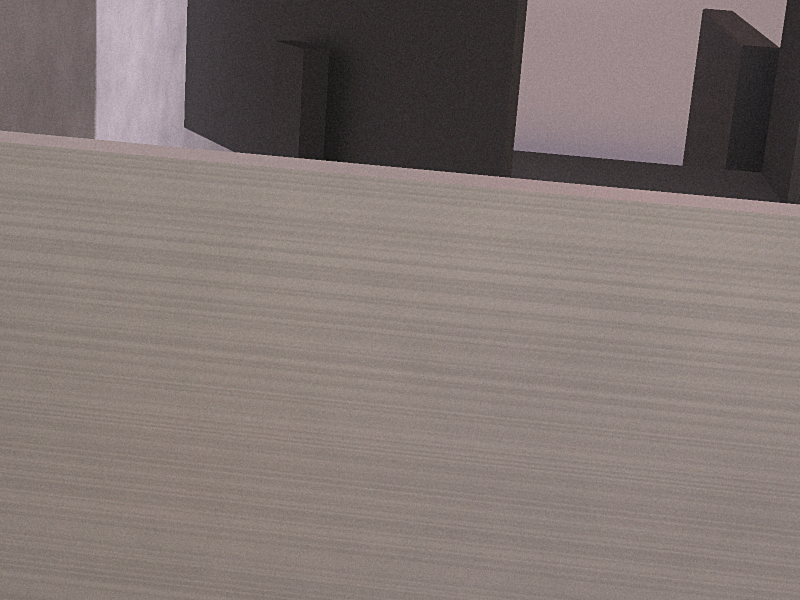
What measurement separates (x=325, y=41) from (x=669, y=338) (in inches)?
31.18

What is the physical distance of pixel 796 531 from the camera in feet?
1.672

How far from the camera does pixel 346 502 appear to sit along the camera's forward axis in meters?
0.527

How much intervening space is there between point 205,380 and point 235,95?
922mm

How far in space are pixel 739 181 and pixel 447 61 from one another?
4.191 ft

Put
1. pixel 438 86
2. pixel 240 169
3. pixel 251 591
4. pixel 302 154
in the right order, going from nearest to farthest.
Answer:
pixel 240 169 < pixel 251 591 < pixel 438 86 < pixel 302 154

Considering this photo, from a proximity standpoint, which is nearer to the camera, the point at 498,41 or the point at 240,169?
the point at 240,169

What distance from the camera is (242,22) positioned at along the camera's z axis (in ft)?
4.518

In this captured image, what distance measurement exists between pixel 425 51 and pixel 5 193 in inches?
24.67

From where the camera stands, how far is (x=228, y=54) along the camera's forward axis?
1.412 meters

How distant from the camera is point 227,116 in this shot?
1428 mm

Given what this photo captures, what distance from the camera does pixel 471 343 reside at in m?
0.504

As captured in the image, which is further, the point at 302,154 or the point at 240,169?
the point at 302,154

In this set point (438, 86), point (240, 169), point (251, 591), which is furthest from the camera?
point (438, 86)

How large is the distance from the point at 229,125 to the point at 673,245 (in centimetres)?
98.9

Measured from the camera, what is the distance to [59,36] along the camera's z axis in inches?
54.75

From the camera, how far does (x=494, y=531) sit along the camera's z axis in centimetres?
52.3

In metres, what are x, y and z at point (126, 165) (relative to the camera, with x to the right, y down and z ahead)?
(-0.096, -0.047, 0.500)

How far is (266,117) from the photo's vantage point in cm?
134.9

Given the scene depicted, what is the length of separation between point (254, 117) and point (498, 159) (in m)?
0.417

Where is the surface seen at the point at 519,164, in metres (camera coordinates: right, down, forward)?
(0.190, -0.215, 2.249)

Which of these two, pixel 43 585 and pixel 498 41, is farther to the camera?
pixel 498 41

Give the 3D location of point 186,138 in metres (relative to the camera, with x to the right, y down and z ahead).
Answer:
(-0.290, -0.219, 1.925)
